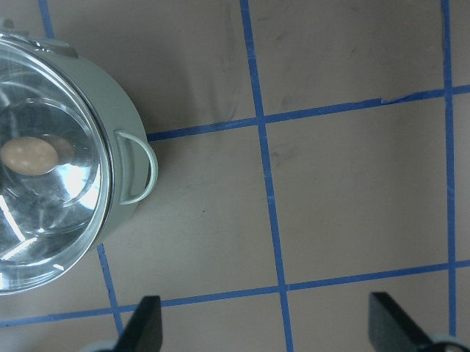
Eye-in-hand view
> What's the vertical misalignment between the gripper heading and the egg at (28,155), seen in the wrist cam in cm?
up by 6.1 centimetres
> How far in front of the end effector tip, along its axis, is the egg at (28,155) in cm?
21.8 centimetres
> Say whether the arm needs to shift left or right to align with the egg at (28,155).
left
